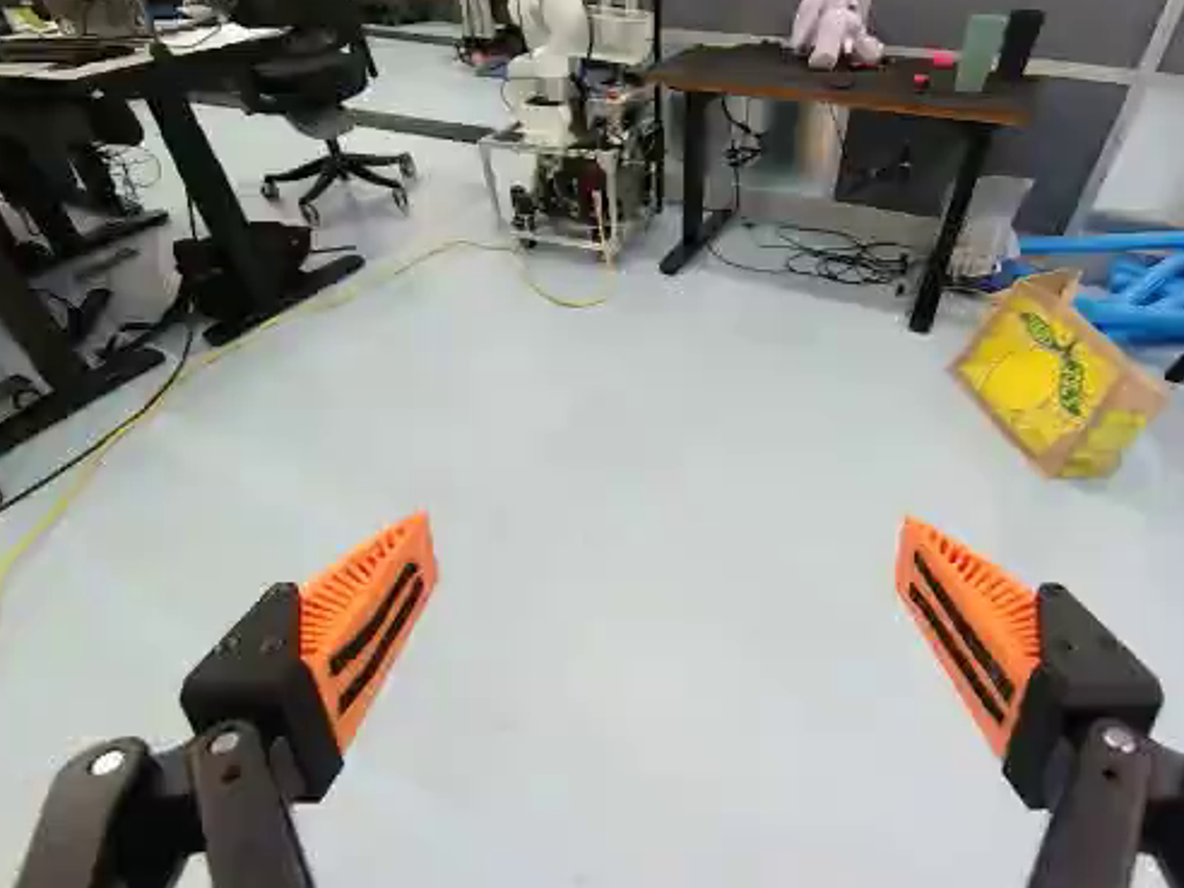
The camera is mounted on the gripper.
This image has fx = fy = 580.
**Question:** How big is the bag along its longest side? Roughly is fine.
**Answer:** ~0.5 m.

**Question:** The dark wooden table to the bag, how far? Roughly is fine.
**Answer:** ~1.1 m.

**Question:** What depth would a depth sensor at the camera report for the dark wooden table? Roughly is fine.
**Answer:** ~1.6 m.

